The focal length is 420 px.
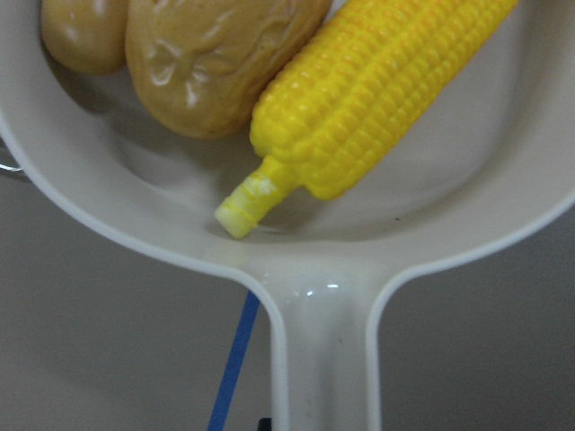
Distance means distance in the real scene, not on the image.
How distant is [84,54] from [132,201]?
57mm

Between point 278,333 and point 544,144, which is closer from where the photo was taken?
point 278,333

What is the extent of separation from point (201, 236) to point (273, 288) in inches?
1.41

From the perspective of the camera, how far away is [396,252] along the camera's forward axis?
14.5 centimetres

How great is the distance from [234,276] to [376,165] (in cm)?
8.9

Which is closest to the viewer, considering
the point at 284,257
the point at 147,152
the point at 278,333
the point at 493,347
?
the point at 278,333

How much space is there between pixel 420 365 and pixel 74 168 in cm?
22.5

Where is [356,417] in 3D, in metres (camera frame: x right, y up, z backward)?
(0.021, -0.063, -0.131)

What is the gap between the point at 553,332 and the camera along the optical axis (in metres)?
0.26

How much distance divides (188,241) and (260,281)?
0.097 feet

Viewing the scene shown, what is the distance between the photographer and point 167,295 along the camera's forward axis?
0.932 feet

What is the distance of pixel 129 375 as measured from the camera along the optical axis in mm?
279

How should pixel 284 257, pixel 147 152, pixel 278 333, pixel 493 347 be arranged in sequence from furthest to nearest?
pixel 493 347, pixel 147 152, pixel 284 257, pixel 278 333

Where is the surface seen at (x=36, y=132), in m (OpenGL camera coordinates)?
(-0.080, 0.027, -0.133)

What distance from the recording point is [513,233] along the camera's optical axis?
127 millimetres

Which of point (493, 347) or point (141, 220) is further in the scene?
point (493, 347)

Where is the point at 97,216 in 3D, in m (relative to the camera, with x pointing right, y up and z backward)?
(-0.056, 0.000, -0.122)

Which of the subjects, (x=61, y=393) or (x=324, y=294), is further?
(x=61, y=393)

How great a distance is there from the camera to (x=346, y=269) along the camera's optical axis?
0.14m

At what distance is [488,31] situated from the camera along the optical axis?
153mm

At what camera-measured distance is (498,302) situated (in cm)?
26.1

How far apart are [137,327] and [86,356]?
0.132 ft

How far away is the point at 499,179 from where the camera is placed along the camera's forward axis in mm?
158
